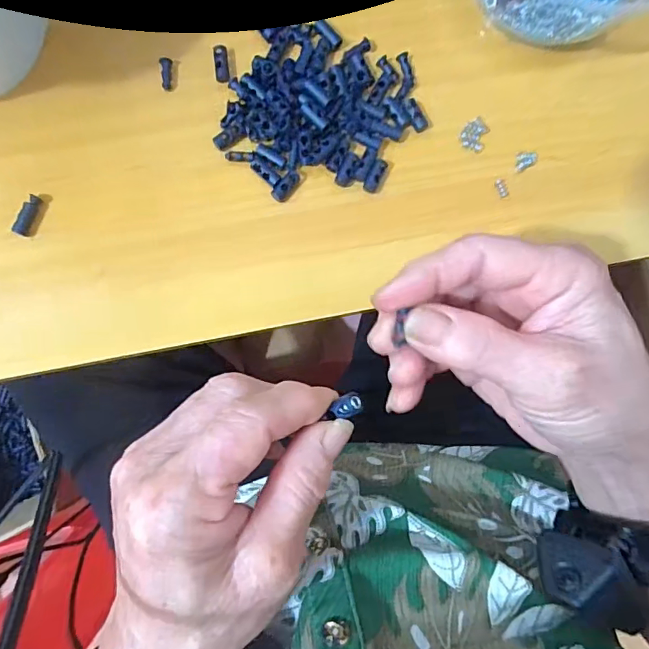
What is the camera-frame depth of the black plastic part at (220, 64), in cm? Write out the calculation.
Opposite edges: (219, 45), (223, 83)
True span across the line of sight ≈ 2.2 cm
Apparent span = √((223 - 219)² + (83 - 45)²) = 38 px
Focal length ≈ 490 px
Depth = focal length · true span / apparent span = 490 · 2.2 / 38 = 28.4 cm
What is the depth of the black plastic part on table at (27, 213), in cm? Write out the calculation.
Opposite edges: (38, 195), (19, 236)
True span across the line of sight ≈ 2.5 cm
Apparent span = √((38 - 19)² + (236 - 195)²) = 45 px
Depth = focal length · true span / apparent span = 490 · 2.5 / 45 = 27.2 cm
